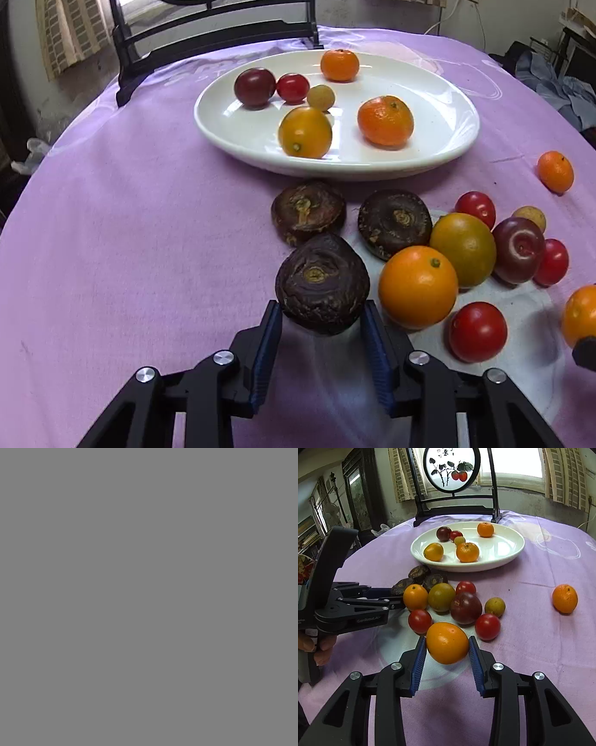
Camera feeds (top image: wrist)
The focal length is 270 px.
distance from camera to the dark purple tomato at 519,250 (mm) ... 113
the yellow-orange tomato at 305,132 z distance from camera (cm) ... 15
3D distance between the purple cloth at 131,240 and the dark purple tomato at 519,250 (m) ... 0.24
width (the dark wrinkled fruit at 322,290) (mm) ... 41
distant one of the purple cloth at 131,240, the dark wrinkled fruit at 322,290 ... purple cloth
